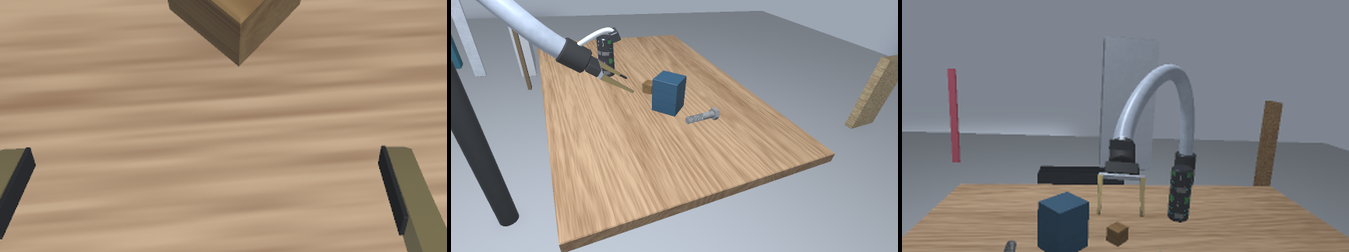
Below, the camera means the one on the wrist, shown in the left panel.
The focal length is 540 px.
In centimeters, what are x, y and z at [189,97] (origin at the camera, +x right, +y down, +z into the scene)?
(-1.2, -1.0, 18.3)

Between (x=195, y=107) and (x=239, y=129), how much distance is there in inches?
0.65

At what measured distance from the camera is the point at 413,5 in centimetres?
19.2

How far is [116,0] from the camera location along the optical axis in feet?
0.636

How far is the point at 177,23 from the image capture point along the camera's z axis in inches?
7.51

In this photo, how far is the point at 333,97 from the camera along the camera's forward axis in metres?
0.182

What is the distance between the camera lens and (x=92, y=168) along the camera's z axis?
0.176 meters

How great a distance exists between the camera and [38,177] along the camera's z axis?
0.175 metres

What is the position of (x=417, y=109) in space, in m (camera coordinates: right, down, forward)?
(0.067, -0.005, 0.180)

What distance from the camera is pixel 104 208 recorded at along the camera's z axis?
0.172m

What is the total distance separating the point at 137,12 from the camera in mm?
192

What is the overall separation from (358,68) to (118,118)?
0.084 m

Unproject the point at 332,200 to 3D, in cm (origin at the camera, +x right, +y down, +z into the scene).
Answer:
(3.5, 2.4, 17.2)

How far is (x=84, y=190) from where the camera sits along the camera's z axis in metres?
0.174
